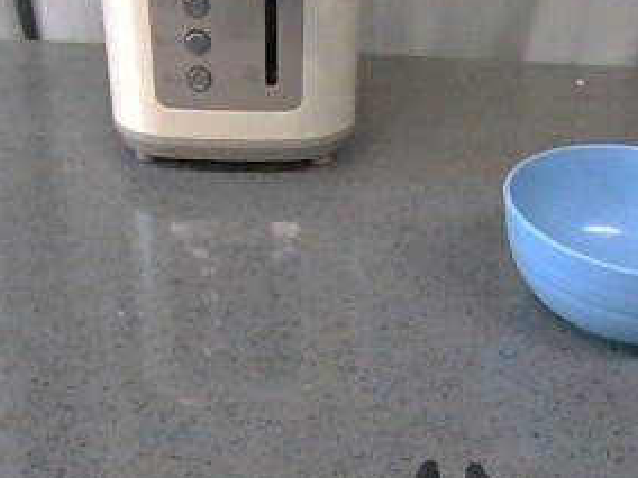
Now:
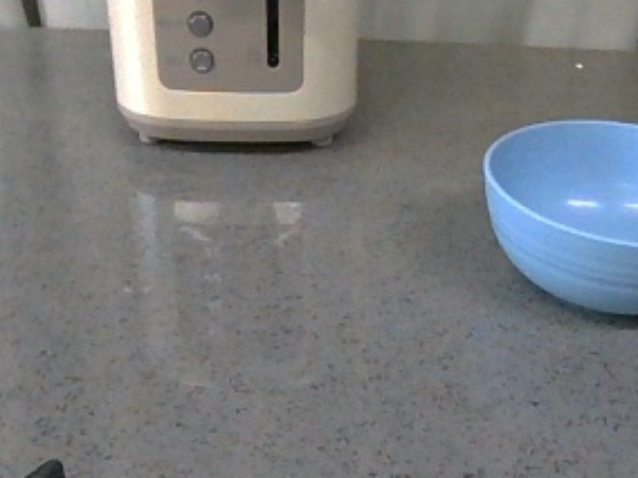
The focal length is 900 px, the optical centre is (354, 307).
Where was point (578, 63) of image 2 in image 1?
[579, 80]
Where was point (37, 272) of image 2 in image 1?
[30, 295]
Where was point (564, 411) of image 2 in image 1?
[567, 443]
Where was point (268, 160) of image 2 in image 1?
[266, 179]
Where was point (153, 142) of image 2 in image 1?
[150, 160]
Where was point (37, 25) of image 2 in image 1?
[33, 38]
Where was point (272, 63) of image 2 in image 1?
[271, 82]
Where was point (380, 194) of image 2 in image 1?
[379, 214]
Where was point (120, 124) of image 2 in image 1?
[116, 141]
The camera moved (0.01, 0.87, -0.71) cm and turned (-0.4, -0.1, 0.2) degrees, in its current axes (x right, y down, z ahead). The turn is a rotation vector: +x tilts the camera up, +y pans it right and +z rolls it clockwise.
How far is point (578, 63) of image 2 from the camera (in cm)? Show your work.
Same point in image 1: (579, 80)
Lens distortion: small
With the camera's turn undone = (579, 80) rotated by (0.4, 0.1, -0.2) degrees = (580, 72)
Shift in y = 72 − 63 = 9 px, too small to triangulate
Estimated depth ≈ 74.9 cm
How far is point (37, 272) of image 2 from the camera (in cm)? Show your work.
Same point in image 1: (30, 295)
Lens distortion: small
With the camera's turn undone = (30, 295) rotated by (0.4, 0.1, -0.2) degrees = (32, 290)
Shift in y = 290 − 272 = 18 px
Pixels from centre = 290 − 307 = -17 px
Depth = (focal length × move down − pixels from centre × move ahead) ÷ shift = (900 × 0.87 − (-17) × (-0.71)) ÷ 18 = (783 − 12.07) ÷ 18 = 770.93 ÷ 18 = 42.8 cm
